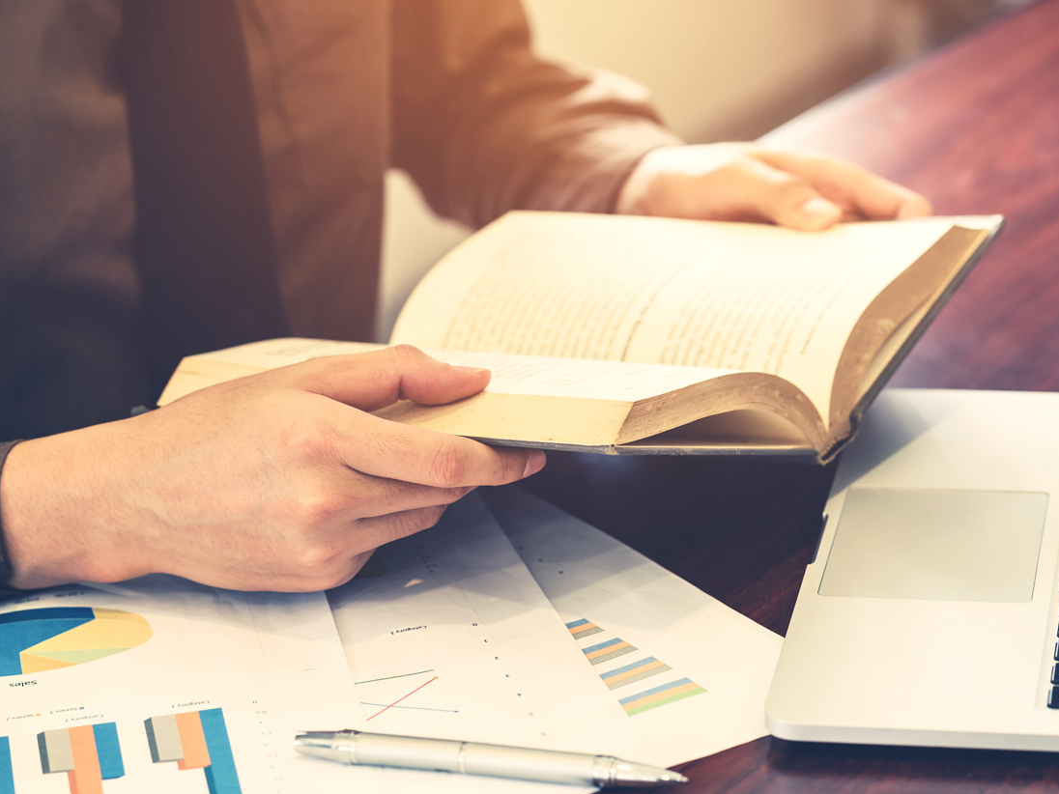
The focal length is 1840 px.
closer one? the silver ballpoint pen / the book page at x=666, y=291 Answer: silver ballpoint pen
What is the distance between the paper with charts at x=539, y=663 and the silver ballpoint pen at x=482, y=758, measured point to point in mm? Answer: 57
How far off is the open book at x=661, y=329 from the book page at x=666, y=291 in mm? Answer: 30
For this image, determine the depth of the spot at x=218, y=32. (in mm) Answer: 905
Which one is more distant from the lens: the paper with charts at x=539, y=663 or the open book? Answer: open book
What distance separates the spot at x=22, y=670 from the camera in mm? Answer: 635
